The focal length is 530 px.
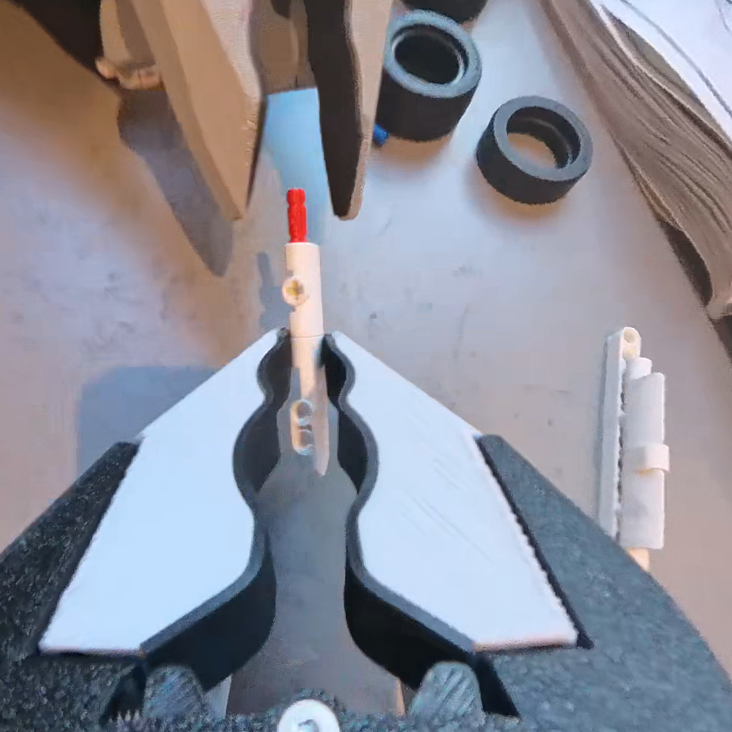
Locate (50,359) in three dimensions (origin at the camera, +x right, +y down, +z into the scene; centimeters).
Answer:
(-9.9, -0.2, 15.7)

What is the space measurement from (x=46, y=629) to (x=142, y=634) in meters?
0.012

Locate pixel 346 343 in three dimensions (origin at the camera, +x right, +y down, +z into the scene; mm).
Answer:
(-6, -5, 130)

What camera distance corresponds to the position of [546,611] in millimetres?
69

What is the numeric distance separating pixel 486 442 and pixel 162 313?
119 millimetres

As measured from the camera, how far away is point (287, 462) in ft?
0.537

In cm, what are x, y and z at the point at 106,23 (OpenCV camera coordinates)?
(-7.2, -9.3, 14.4)

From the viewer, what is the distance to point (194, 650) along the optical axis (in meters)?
0.062

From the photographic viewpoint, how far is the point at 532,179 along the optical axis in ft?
0.697

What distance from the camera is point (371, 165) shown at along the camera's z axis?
0.701 ft

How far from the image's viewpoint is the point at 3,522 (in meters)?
0.138

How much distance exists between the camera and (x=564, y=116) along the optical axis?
22.7 centimetres

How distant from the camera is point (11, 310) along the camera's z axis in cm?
15.9

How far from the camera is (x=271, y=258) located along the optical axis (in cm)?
18.8

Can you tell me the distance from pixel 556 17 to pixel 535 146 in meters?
0.078
